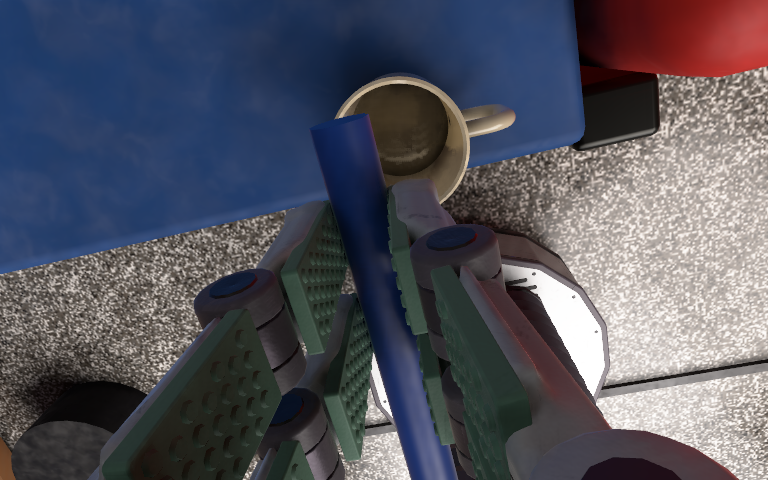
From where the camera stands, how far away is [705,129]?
1.209m

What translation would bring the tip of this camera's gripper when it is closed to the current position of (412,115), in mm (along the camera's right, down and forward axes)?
(24, -115, 260)

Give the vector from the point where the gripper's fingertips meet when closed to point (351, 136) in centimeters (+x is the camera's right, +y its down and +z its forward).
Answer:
(-0.7, -4.1, -0.9)

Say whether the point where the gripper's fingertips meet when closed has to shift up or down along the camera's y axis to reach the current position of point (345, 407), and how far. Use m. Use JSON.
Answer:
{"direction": "down", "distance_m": 0.021}

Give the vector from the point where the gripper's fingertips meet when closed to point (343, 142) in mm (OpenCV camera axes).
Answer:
(-9, -40, -9)

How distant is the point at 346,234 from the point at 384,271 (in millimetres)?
14

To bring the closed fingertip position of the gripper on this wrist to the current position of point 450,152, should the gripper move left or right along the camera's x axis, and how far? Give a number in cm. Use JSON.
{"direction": "right", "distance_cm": 5.1}

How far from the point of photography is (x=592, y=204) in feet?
4.235

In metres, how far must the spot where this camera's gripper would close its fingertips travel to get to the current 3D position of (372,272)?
0.008

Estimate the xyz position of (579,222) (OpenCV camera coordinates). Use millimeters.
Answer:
(527, -47, 1311)

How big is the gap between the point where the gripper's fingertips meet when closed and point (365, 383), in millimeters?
22

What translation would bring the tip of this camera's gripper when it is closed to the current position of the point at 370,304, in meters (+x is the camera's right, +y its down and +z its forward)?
(-0.002, 0.002, 0.009)

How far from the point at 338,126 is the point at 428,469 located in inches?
4.43

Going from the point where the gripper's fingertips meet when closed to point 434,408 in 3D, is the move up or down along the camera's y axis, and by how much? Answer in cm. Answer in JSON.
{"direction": "down", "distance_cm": 2.1}

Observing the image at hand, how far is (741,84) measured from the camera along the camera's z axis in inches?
45.97

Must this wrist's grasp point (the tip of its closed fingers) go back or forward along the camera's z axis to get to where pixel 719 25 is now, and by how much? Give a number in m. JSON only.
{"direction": "forward", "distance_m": 0.153}

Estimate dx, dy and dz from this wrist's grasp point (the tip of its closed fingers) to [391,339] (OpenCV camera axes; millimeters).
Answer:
(4, 13, 12)

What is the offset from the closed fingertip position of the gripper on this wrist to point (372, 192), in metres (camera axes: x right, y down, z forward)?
(-0.002, -0.028, -0.002)

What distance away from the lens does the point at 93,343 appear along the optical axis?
4.971ft
